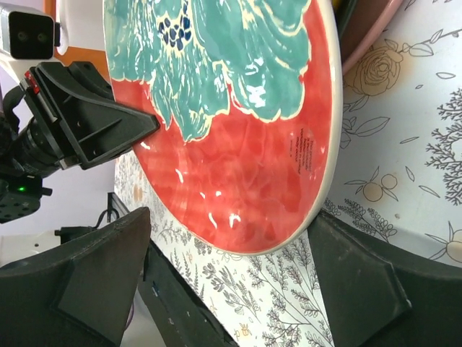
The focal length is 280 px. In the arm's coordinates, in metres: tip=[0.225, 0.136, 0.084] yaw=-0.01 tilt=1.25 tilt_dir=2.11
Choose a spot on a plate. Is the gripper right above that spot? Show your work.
Plate: at (238, 77)
Spot straight below the gripper: (270, 211)
Error right in the picture ≈ 0.002 m
Error up in the picture ≈ 0.073 m
Picture right, in the arm's axes = (cos(yaw), sin(yaw)) = (cos(-0.01), sin(-0.01)) = (1.000, -0.010)
Picture up, in the arm's axes = (-sin(yaw), cos(yaw)) = (0.010, 1.000)
Move = error right × picture right + error up × picture up = 0.002 × (1.000, -0.010) + 0.073 × (0.010, 1.000) = (0.003, 0.073) m
Target = tip + move = (0.225, 0.136) + (0.003, 0.073) = (0.228, 0.209) m
Distance to move = √(0.003² + 0.073²) = 0.073 m
Lined up (within 0.02 m)? 0.073 ≥ 0.02, so no
